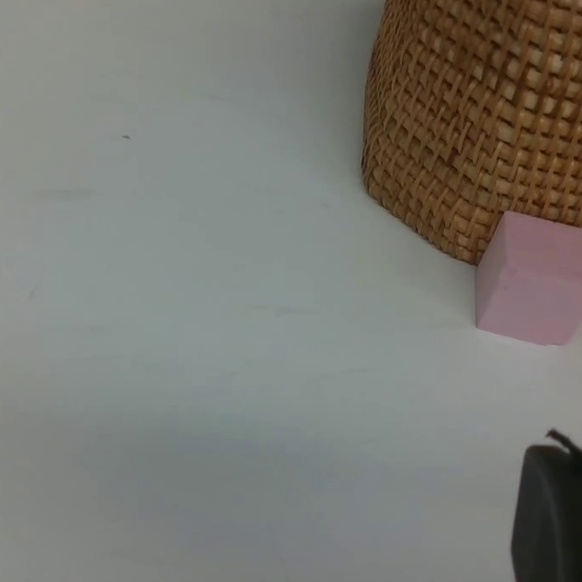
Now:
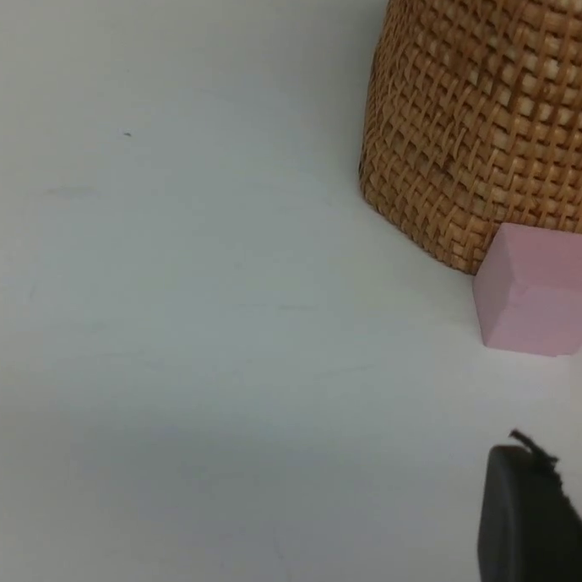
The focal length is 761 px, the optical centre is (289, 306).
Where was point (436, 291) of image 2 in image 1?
[442, 282]
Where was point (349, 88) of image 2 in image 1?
[347, 84]
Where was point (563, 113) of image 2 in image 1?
[566, 106]
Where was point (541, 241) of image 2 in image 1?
[545, 230]
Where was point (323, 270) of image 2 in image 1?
[331, 263]
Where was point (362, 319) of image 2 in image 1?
[373, 310]
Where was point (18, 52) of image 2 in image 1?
[20, 53]
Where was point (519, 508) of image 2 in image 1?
on the gripper
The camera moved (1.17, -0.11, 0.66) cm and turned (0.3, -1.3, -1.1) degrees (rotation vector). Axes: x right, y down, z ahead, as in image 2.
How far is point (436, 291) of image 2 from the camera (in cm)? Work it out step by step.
In image 1: (442, 282)
Lens distortion: small
With the camera's turn undone = (442, 282) rotated by (-0.3, 1.3, 1.1) degrees = (460, 289)
Shift in x = 460 - 436 = 24 px
Pixels from centre = 460 - 289 = 171 px
Depth = (focal length * move right - pixels from centre * move ahead) / shift = (761 * 1.17 - 171 * 0.66) / 24 = (890.37 - 112.86) / 24 = 777.51 / 24 = 32.4 cm
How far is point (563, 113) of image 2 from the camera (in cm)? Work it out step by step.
In image 1: (566, 106)
Lens distortion: small
With the camera's turn undone = (566, 106) rotated by (-0.3, 1.3, 1.1) degrees = (589, 114)
Shift in x = 589 - 563 = 26 px
Pixels from centre = 589 - 289 = 300 px
Depth = (focal length * move right - pixels from centre * move ahead) / shift = (761 * 1.17 - 300 * 0.66) / 26 = (890.37 - 198) / 26 = 692.37 / 26 = 26.6 cm
